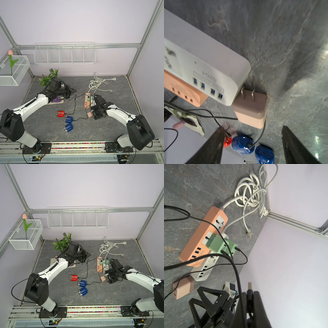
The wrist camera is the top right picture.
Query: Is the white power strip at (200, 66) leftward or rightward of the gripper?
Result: Left.
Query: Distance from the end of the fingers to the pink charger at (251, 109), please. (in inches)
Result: 0.9 in.
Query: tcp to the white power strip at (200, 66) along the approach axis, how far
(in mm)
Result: 14 mm.
